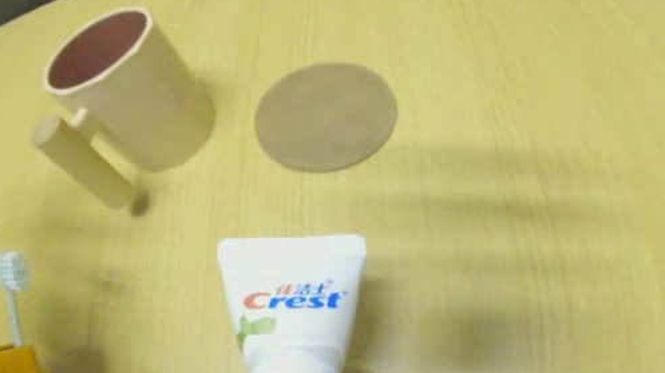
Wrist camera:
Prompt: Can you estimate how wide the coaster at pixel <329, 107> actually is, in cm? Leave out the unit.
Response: 9.1

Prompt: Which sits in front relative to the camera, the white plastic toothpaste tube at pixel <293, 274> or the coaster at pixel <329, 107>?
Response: white plastic toothpaste tube

